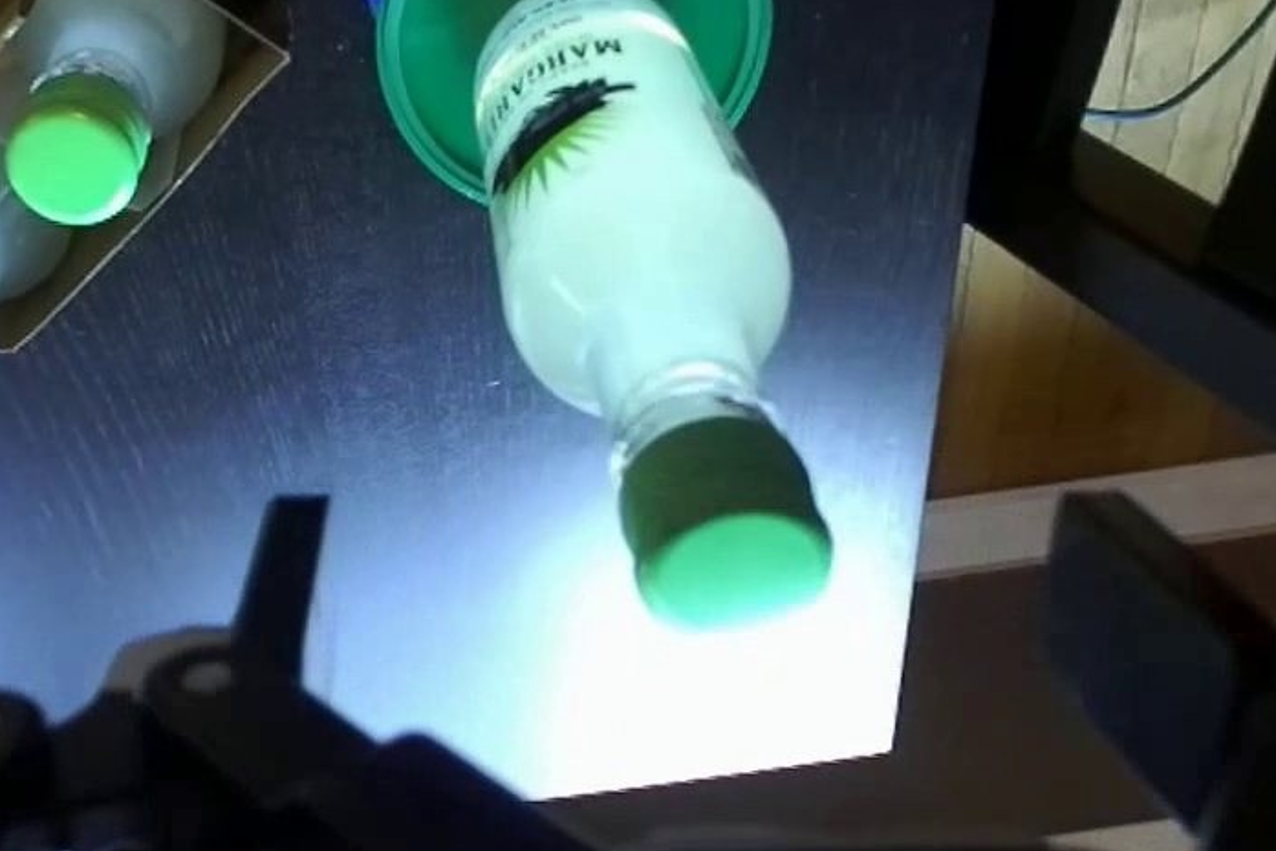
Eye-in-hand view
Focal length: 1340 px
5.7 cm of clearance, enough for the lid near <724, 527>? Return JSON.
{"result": true}
